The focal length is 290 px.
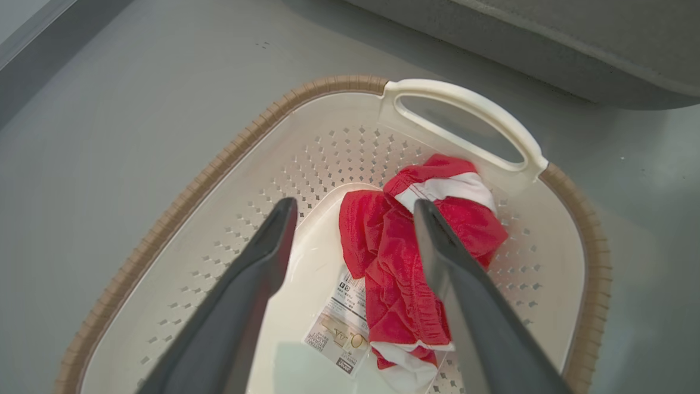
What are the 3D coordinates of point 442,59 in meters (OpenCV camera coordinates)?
(0.124, -0.185, 0.390)

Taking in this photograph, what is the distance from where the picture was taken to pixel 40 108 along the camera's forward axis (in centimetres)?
38.8

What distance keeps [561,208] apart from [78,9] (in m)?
0.620

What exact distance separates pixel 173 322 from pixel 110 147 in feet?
0.954

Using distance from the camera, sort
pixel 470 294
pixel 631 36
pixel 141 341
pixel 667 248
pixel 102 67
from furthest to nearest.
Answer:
1. pixel 102 67
2. pixel 667 248
3. pixel 631 36
4. pixel 141 341
5. pixel 470 294

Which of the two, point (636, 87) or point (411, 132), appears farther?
point (636, 87)

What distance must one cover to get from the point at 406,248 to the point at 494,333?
168 millimetres

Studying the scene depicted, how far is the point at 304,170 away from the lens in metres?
0.254

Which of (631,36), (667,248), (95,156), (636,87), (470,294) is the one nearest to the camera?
(470,294)

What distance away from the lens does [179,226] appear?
0.572 feet

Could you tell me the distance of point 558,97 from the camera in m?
0.369

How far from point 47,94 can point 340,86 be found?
0.480 metres

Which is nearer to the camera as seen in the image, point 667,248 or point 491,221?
point 491,221

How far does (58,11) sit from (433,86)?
0.513 m

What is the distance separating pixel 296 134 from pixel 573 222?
0.191 metres

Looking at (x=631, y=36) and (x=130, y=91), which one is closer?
(x=631, y=36)

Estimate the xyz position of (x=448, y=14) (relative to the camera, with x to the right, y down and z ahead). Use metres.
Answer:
(0.103, -0.191, 0.298)

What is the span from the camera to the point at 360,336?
0.284m

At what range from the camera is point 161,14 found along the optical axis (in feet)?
1.456

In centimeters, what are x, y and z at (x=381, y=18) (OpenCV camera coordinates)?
(4.7, -26.0, 41.8)

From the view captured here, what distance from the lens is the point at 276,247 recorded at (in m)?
0.080

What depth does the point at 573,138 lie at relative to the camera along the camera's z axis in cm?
35.0

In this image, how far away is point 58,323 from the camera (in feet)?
0.965
